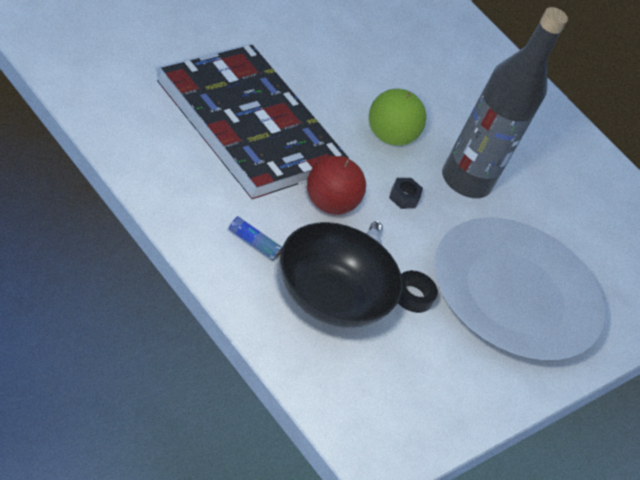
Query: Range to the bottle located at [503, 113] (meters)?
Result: 2.00 meters
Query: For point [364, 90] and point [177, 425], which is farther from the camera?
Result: point [177, 425]
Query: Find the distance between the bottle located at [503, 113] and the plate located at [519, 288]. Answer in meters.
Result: 0.23 meters
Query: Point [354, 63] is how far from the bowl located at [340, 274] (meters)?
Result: 0.42 meters
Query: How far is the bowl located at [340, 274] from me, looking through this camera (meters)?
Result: 1.93 meters
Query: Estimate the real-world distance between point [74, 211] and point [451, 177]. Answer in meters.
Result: 1.24 meters
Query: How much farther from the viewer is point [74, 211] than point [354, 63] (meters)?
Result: 0.91 meters
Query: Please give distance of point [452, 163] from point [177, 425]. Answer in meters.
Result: 0.99 meters
